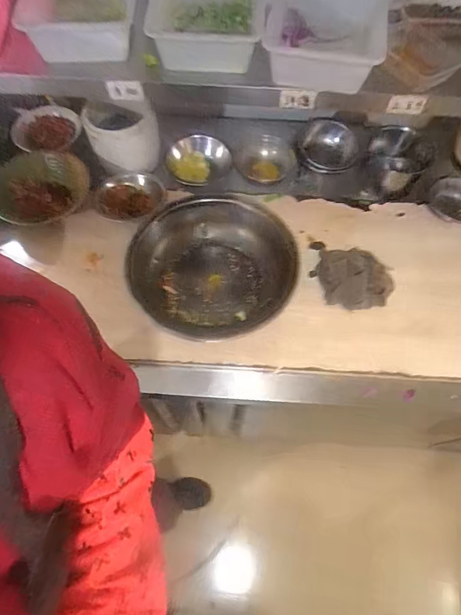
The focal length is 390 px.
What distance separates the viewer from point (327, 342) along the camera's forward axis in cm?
80.1

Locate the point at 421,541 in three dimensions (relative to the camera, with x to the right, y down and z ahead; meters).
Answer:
(0.645, 0.789, 1.304)

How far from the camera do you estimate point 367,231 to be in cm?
92.4

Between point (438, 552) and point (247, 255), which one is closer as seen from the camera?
point (247, 255)

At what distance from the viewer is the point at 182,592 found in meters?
1.29

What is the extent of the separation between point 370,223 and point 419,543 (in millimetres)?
1104

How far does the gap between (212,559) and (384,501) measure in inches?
25.20

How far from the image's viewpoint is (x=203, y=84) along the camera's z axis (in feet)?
2.41

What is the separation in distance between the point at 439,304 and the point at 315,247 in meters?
0.29

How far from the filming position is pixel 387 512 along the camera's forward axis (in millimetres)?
1362

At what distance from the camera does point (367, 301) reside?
82.7 cm

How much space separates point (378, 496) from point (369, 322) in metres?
0.88

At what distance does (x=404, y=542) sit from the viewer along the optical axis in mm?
1313

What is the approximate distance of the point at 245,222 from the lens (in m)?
0.86

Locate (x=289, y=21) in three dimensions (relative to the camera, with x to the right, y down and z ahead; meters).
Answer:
(0.130, -0.629, 0.849)

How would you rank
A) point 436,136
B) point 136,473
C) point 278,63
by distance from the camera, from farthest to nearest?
point 436,136
point 278,63
point 136,473

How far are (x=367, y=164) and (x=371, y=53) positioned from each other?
0.38 metres

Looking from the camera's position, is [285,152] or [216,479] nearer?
[285,152]

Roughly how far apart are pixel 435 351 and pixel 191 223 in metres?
0.59

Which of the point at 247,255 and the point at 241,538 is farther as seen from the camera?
the point at 241,538

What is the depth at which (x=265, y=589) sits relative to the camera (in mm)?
1312

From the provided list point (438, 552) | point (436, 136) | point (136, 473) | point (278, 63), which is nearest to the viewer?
point (136, 473)

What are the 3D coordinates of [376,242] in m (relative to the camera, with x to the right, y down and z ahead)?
(0.341, -0.152, 0.901)
